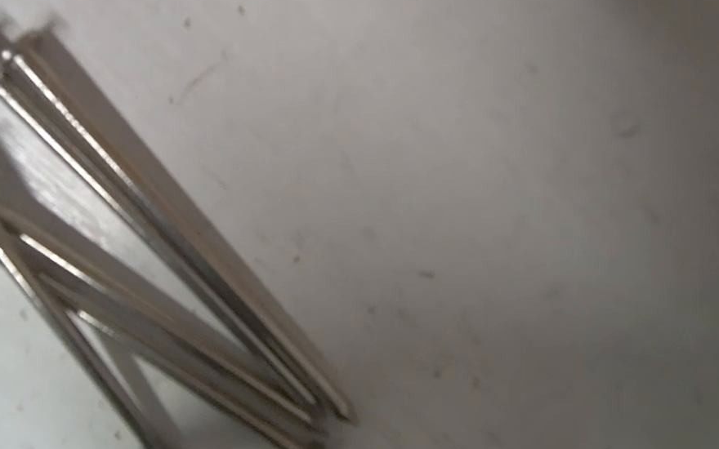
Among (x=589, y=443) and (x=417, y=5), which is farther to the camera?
(x=589, y=443)

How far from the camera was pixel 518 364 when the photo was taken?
92 millimetres

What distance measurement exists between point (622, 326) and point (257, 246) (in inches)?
2.14

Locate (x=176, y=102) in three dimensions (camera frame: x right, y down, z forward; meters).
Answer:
(-0.024, -0.015, 0.068)

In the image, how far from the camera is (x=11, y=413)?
0.081 metres

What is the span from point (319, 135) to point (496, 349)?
4.1 centimetres

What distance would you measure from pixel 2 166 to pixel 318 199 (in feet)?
0.144

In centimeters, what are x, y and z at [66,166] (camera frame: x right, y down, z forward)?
(-4.0, -0.7, 6.8)

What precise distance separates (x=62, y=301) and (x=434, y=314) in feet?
0.181

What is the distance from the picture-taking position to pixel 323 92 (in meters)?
0.071

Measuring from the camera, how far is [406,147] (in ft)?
0.250

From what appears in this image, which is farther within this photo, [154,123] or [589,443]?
[589,443]

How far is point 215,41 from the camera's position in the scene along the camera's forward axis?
0.066 metres

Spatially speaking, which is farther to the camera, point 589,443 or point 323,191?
point 589,443

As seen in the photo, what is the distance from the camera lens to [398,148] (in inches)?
2.99

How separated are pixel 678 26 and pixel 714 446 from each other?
63 mm

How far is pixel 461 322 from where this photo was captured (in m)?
0.088

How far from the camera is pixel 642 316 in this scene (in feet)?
0.302

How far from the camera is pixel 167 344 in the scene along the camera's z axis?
80 millimetres

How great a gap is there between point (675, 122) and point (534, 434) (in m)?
0.048

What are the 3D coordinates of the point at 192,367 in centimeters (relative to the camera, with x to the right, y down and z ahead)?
(-2.6, 2.0, 8.3)
